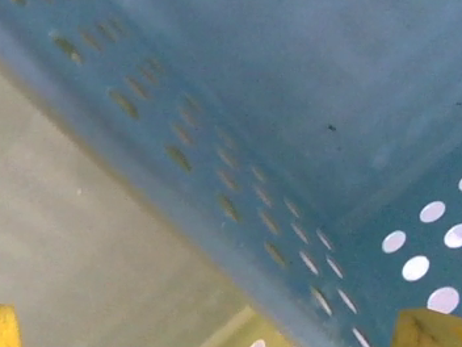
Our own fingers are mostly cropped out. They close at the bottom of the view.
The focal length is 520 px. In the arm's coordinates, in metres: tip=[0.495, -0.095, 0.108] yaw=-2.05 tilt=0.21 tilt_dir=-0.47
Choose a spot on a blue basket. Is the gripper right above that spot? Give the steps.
Blue basket: at (336, 44)
Where the gripper would land: (204, 180)
Offset right in the image ≈ 0.042 m
Offset up in the image ≈ 0.047 m
Image right, in the arm's axes = (cos(yaw), sin(yaw)) = (cos(-2.05), sin(-2.05)) = (-0.461, -0.887)
Image up, in the arm's axes = (-sin(yaw), cos(yaw)) = (0.887, -0.461)
Move = offset right × image right + offset up × image up = 0.042 × (-0.461, -0.887) + 0.047 × (0.887, -0.461) = (0.022, -0.059) m
Goal = tip + move = (0.495, -0.095) + (0.022, -0.059) = (0.517, -0.154) m
Length of the move = √(0.022² + (-0.059)²) = 0.063 m
Lined up (within 0.02 m)? 0.063 ≥ 0.02, so no
